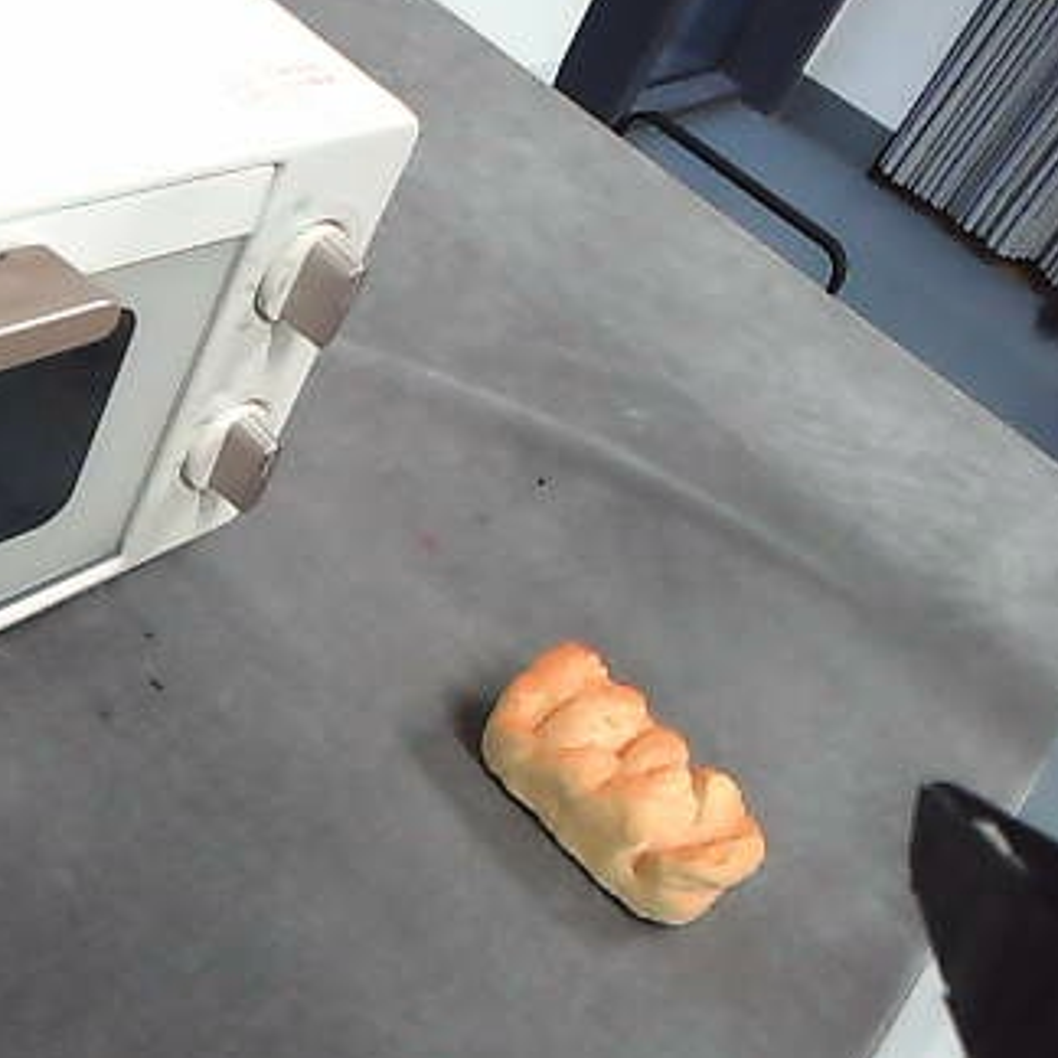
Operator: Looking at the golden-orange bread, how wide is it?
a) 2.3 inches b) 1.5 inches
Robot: a)
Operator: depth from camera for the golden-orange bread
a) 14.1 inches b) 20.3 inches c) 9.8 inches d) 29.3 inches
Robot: b)
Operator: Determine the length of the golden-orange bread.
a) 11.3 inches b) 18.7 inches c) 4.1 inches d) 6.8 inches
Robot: c)
